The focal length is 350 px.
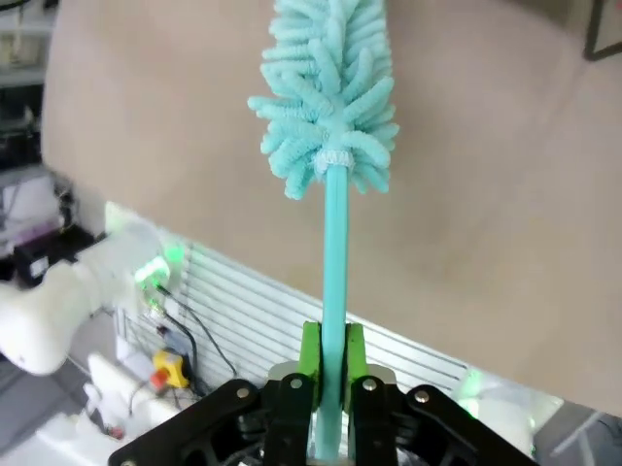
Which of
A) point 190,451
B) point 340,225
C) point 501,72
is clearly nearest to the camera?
point 190,451

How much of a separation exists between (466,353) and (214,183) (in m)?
0.393

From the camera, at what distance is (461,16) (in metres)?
0.270

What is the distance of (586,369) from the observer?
1.092ft

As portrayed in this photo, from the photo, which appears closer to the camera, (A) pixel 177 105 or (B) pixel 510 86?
(B) pixel 510 86

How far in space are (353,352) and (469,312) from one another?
32.0 centimetres

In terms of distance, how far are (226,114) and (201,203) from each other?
131 millimetres

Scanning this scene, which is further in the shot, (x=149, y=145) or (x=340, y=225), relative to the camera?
(x=149, y=145)

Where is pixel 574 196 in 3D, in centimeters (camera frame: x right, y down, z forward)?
(27.6, -4.8, 28.5)

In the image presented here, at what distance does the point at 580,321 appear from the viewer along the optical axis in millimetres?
321

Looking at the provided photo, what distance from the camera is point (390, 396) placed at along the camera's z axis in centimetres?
9.7

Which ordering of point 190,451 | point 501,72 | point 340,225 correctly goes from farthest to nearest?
point 501,72, point 340,225, point 190,451

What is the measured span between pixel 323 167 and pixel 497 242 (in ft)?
0.945

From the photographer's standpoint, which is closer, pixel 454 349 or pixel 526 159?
pixel 526 159

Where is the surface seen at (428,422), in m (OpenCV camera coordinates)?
(0.035, 0.050, 0.087)

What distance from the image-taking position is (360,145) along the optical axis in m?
0.129

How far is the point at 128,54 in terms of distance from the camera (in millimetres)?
431

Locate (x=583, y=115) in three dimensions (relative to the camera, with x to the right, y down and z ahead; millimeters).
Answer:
(273, -125, 252)

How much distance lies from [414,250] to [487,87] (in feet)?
0.630

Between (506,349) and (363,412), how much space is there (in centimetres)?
38.0

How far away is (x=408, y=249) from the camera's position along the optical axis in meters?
0.385

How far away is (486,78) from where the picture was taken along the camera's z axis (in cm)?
28.5

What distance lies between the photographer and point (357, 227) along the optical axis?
40.1 centimetres
